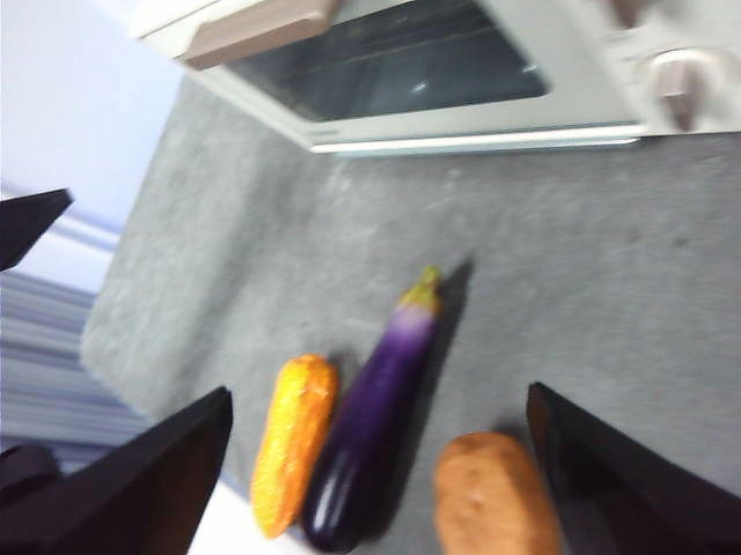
How far vertically does the eggplant at [373, 434] sit from the gripper's forward line, in the gripper's own frame (mm)?

Down: 144 millimeters

How much approach distance remains between the fingertips and the eggplant at [373, 434] (mm)?

171 millimeters

